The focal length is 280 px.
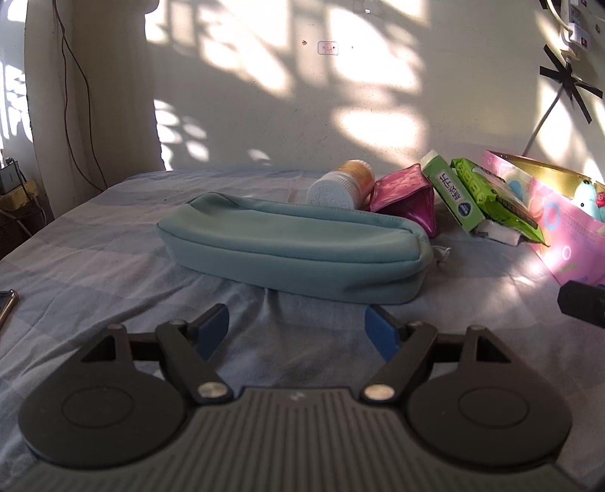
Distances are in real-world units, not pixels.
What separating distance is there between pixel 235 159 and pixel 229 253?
350 mm

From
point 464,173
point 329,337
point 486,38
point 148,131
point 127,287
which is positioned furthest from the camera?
point 148,131

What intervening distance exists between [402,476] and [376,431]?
0.042 ft

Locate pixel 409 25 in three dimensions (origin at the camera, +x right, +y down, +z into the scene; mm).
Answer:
(182, -350, 324)

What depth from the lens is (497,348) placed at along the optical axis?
7.1 centimetres

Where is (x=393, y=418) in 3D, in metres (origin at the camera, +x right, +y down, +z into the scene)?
(0.021, 0.038, 0.050)

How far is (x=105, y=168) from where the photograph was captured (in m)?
0.53

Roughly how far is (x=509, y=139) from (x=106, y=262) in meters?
0.64

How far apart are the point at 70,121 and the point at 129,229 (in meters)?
0.43

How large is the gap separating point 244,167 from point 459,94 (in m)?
0.41

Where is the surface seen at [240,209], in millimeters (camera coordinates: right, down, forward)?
(-54, -33, 269)

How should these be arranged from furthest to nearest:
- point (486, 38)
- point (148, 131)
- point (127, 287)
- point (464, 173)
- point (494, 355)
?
1. point (148, 131)
2. point (486, 38)
3. point (464, 173)
4. point (127, 287)
5. point (494, 355)

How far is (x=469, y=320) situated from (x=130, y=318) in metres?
0.23

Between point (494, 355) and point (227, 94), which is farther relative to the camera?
point (227, 94)

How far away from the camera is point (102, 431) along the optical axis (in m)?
0.04

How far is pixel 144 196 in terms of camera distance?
39.1cm

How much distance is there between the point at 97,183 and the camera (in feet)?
1.74

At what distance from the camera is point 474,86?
13.97 inches

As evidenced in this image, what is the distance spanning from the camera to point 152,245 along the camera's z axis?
0.26m

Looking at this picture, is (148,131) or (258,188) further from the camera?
(148,131)

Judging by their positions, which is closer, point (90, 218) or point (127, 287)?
point (127, 287)

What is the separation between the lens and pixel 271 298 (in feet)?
0.62

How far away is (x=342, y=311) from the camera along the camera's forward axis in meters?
0.18
